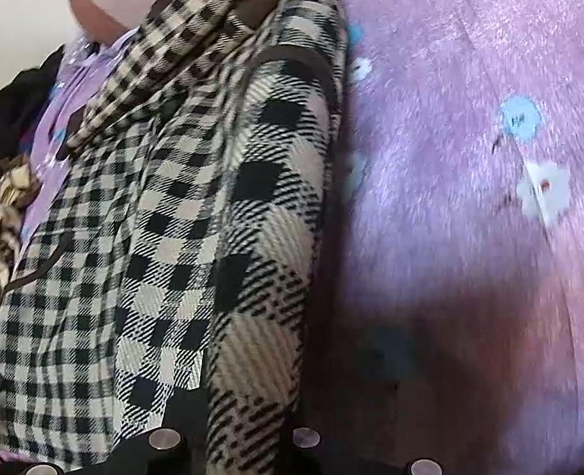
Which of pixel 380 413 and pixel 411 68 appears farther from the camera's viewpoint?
pixel 411 68

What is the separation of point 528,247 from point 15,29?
1324 mm

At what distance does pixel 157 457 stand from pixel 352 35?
235 mm

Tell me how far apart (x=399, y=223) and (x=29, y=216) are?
2.354 ft

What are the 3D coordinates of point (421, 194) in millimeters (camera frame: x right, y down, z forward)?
(52, -17, 150)

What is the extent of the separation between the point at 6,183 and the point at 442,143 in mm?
830

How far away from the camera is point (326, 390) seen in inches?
5.72

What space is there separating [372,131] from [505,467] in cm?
14.8

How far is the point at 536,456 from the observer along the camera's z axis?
0.296 feet

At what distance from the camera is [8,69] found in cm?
97.3

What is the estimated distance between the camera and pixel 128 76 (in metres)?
0.348

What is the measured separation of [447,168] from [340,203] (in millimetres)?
52

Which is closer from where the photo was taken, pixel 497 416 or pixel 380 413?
pixel 497 416

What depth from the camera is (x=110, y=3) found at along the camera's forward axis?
2.050 feet

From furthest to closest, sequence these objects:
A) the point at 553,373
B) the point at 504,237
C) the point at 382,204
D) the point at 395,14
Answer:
the point at 395,14 > the point at 382,204 > the point at 504,237 > the point at 553,373

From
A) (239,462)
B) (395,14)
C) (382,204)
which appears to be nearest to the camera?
(239,462)

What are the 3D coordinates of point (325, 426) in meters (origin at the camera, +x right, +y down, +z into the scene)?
(0.015, 0.071, 0.139)

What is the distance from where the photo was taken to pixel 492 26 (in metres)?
0.150

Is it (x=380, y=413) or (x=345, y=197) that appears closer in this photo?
(x=380, y=413)

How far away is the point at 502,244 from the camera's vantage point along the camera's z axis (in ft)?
0.390

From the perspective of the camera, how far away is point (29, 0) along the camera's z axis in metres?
0.789

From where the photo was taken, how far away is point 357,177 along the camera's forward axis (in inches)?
6.89

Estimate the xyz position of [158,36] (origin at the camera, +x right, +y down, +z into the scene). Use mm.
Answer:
(-118, -193, 324)
